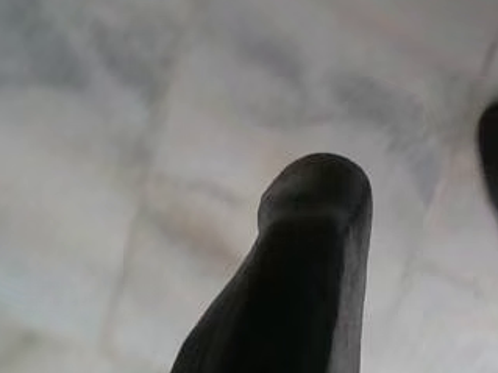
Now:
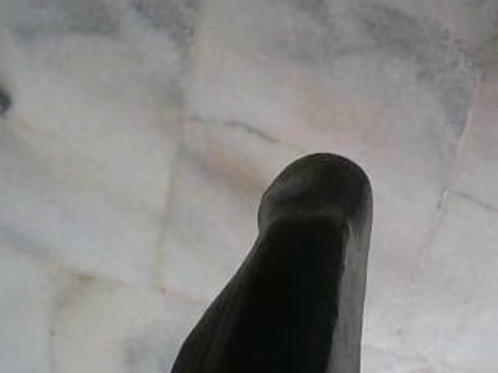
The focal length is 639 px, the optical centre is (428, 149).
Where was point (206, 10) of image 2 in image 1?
[180, 70]
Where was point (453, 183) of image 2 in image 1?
[419, 255]
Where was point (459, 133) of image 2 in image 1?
[427, 205]
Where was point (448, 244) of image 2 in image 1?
[412, 316]
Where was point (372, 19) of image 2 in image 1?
[346, 89]
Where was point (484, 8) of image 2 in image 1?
[458, 85]
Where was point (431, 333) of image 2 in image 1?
out of view
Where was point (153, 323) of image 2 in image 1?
out of view
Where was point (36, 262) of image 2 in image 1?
out of view
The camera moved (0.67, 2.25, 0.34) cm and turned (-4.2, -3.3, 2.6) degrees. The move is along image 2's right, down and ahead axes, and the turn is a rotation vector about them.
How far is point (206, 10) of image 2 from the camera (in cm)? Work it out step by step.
In image 1: (180, 70)
Lens distortion: small
Without the rotation = (180, 70) rotated by (4.2, 3.3, -2.6) degrees = (215, 35)
Parallax in y = 35 - 10 = 25 px
Pixels from centre = 35 - 149 = -114 px
Depth = (focal length * move down - pixels from centre * move ahead) / parallax = (639 * 2.25 - (-114) * 0.34) / 25 = (1437.75 - (-38.76)) / 25 = 1476.51 / 25 = 59.1 cm
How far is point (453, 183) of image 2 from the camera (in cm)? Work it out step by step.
In image 1: (419, 255)
Lens distortion: small
Without the rotation = (419, 255) rotated by (4.2, 3.3, -2.6) degrees = (459, 207)
Parallax in y = 207 - 183 = 24 px
Pixels from centre = 207 - 149 = 58 px
Depth = (focal length * move down - pixels from centre * move ahead) / parallax = (639 * 2.25 - 58 * 0.34) / 24 = (1437.75 - 19.72) / 24 = 1418.03 / 24 = 59.1 cm
